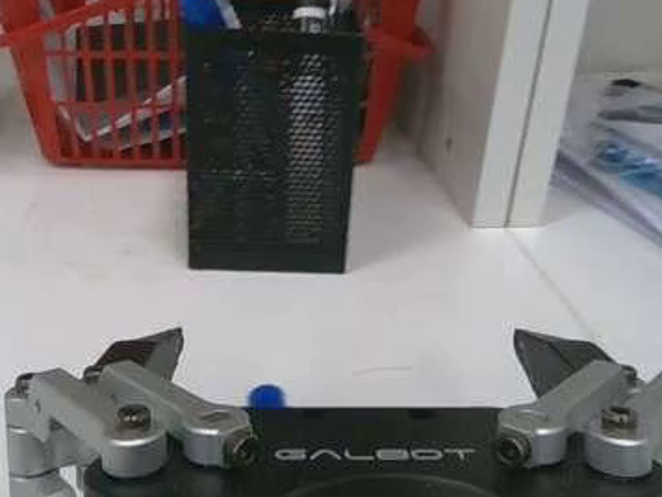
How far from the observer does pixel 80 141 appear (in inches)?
15.63

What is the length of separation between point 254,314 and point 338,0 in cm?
14.5

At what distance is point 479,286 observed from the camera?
0.331 m

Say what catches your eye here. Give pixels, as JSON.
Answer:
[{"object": "black mesh pen holder", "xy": [269, 145]}]

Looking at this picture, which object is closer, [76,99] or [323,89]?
[323,89]

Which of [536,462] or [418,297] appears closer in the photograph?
[536,462]

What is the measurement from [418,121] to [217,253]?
0.191m

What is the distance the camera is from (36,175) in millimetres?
396

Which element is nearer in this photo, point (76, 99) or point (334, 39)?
point (334, 39)

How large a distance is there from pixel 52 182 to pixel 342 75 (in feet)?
0.625

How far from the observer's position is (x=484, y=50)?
1.152ft

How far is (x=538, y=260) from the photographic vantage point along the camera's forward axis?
1.163 feet

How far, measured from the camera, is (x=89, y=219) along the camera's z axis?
0.358m

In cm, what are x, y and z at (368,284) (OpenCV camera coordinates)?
(1.6, 1.5, 32.6)

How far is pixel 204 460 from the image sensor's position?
0.123m

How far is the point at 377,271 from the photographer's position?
336 mm

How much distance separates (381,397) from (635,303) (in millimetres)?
137

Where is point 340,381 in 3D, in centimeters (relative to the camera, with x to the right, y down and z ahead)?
(0.3, 4.8, 27.1)
